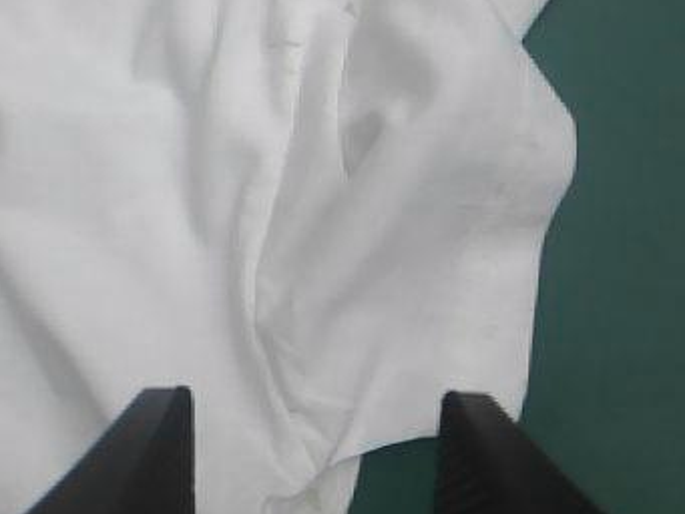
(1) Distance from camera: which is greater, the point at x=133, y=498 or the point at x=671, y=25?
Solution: The point at x=671, y=25 is further.
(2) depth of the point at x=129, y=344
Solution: The point at x=129, y=344 sits about 29.0 cm away.
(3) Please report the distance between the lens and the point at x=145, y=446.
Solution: It's 10.1 cm away.
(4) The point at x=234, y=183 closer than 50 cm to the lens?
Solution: yes
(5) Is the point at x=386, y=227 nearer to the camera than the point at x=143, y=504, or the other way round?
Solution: Going with the point at x=143, y=504.
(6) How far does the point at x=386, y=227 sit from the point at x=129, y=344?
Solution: Looks like 8.2 cm.
